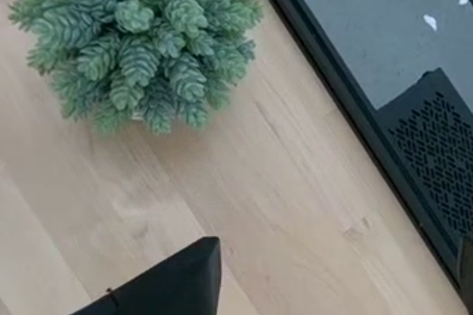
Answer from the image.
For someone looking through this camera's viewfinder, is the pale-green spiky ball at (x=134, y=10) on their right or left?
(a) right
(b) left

(b) left

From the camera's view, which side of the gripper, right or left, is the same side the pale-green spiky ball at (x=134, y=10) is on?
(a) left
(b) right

(a) left

